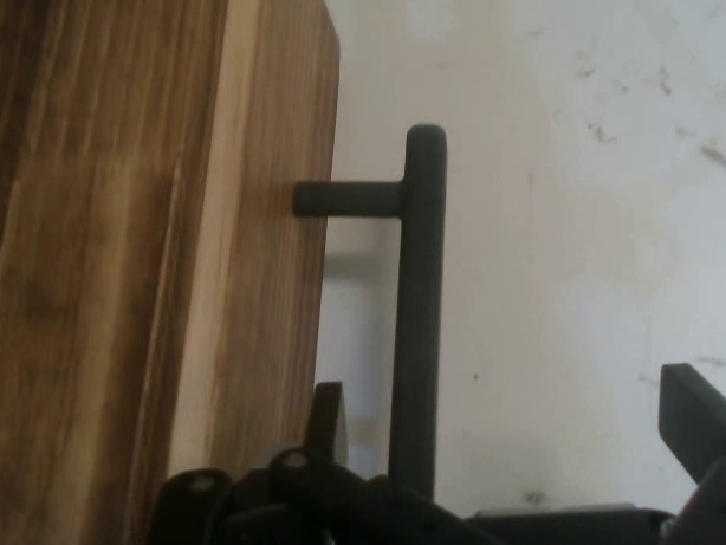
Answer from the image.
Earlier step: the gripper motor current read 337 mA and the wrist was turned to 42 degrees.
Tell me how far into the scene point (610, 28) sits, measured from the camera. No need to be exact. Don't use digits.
Thirty-two centimetres.
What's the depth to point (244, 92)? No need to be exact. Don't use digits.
Twenty-one centimetres.
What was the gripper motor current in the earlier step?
It was 337 mA.
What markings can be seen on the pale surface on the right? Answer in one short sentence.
It has scattered dark scuffs and specks.
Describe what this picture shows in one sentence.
A dark bar handle sticks out from the side of a brown wooden piece, with black gripper parts at the bottom and a pale, marked surface behind.
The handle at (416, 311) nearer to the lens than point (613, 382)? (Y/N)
Y.
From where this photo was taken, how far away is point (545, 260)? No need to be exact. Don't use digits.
Thirty centimetres.
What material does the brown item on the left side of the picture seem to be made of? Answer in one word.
Wood
